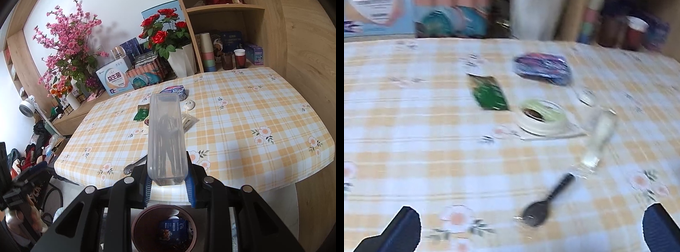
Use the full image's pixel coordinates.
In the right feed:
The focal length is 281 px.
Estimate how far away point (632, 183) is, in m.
0.39
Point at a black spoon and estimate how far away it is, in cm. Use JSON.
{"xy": [548, 203], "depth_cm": 34.1}
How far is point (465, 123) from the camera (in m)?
0.44
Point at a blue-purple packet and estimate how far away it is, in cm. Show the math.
Location: (543, 68)
Endpoints: (513, 62), (571, 72)
Apparent span = √((571 − 513)² + (72 − 62)²) = 59 px
Physical span ≈ 12.4 cm
Distance from the camera = focal length × physical span / apparent span = 281 × 12.4 / 59 = 59.1 cm
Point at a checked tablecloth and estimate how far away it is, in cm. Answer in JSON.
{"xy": [372, 143], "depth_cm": 36.7}
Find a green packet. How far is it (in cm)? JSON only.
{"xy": [491, 93], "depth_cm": 48.5}
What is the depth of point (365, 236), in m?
0.26
